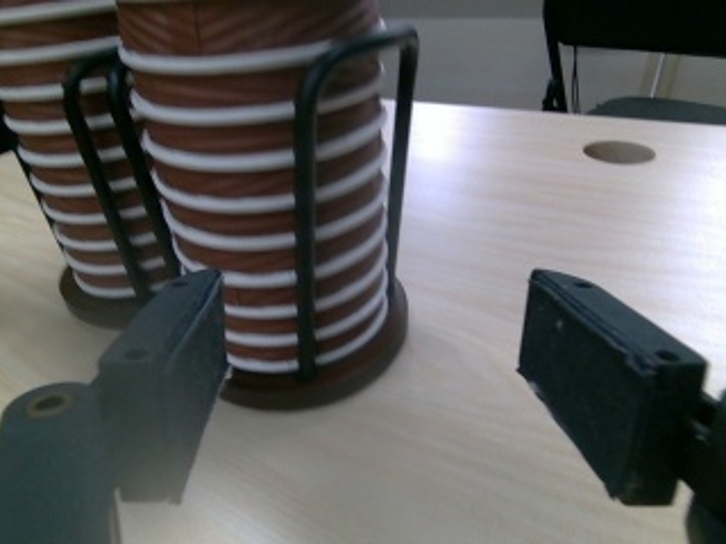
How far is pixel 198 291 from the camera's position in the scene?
87mm

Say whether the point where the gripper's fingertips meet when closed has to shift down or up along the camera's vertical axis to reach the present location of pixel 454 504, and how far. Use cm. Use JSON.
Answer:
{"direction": "down", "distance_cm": 6.9}

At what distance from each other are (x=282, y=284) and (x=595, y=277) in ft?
0.569

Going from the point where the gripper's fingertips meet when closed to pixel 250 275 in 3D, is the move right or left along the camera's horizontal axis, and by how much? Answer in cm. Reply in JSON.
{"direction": "left", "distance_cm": 4.0}

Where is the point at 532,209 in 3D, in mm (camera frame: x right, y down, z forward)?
(108, -40, 323)

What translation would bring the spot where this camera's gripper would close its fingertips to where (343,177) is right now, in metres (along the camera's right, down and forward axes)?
(-0.008, -0.037, 0.048)

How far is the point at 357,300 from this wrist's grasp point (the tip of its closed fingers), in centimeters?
7.9

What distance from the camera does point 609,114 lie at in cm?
112.0

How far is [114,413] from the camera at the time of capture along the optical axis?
6.5cm

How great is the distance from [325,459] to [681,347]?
5.24 inches

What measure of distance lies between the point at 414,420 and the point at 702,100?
1503 mm

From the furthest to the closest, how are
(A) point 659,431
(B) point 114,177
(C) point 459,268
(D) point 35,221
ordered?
(D) point 35,221 > (C) point 459,268 > (B) point 114,177 > (A) point 659,431

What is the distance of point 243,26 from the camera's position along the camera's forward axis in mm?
126

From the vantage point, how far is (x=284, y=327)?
0.181m

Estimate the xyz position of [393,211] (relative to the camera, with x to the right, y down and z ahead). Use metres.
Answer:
(0.013, -0.025, 0.210)

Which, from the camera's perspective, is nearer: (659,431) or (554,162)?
(659,431)

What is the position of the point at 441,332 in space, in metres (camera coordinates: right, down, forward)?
(0.036, 0.028, 0.230)

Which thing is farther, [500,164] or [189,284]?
[500,164]

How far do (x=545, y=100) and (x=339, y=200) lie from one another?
1.070m

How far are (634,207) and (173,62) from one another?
29.2 cm

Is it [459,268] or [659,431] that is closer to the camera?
[659,431]

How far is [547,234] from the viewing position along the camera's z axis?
0.977 feet

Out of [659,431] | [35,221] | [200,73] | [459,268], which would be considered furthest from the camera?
[35,221]

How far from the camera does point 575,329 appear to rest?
85 mm

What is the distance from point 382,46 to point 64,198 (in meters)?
0.161

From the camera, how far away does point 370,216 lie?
18.1 centimetres

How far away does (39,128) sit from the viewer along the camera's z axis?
194 millimetres
